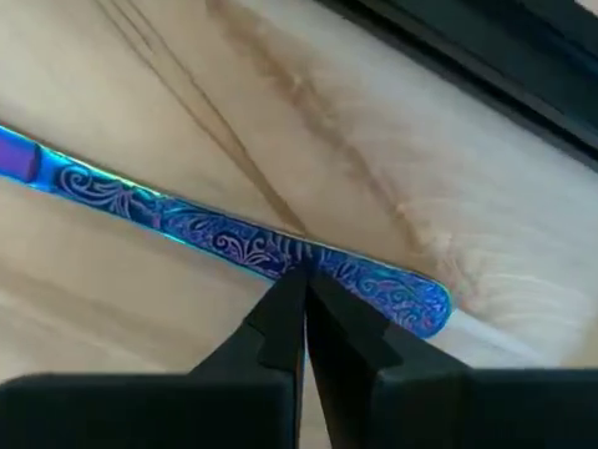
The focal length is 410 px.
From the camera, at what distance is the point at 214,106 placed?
9.7 cm

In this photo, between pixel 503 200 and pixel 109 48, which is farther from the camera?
pixel 503 200

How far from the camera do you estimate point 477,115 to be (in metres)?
0.107

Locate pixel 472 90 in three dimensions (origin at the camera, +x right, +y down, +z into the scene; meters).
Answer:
(0.044, -0.034, 0.106)

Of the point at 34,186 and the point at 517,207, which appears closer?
the point at 34,186

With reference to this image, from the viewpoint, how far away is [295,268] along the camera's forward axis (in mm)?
107

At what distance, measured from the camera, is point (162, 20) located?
0.091 metres

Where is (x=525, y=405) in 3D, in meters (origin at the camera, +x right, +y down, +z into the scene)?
(0.019, 0.016, 0.037)

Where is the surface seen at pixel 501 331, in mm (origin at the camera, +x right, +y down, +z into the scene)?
(58, 31, 121)

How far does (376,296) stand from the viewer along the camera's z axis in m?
0.112

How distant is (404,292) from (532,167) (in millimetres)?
47

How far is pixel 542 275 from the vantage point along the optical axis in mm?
119

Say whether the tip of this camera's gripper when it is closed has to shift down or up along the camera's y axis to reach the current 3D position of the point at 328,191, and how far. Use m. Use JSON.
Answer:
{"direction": "up", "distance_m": 0.027}

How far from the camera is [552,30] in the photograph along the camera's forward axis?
0.101m

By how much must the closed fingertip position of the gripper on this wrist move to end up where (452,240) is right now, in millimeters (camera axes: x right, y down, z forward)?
(40, -15, 4)

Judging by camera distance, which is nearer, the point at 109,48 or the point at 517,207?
the point at 109,48

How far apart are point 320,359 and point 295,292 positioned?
0.016 meters

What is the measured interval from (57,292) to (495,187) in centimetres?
11.9

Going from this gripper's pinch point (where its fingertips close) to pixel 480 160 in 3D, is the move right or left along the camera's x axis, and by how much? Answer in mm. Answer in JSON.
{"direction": "right", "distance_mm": 46}

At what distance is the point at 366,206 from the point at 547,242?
53mm

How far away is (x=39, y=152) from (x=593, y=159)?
5.60 inches

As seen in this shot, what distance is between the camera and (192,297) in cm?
10.6

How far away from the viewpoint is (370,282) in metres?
0.111

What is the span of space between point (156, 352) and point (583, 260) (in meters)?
0.122

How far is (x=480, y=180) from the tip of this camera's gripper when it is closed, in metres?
0.055
